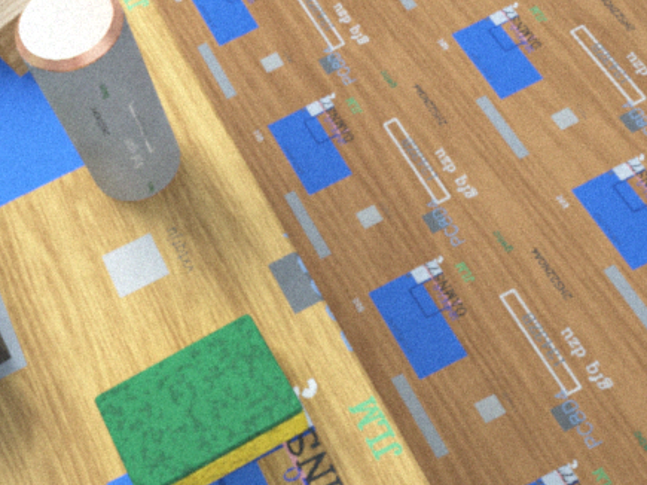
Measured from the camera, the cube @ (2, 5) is 59.2 centimeters away.
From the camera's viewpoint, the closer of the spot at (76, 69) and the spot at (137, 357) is the spot at (76, 69).
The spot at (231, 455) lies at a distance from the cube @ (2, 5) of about 30.5 centimeters.
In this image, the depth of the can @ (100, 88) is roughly 47.6 centimeters.
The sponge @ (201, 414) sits 48.1 centimeters from the camera.
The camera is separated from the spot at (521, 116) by 141.8 centimeters.
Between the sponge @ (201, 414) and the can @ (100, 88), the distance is 16.2 centimeters.
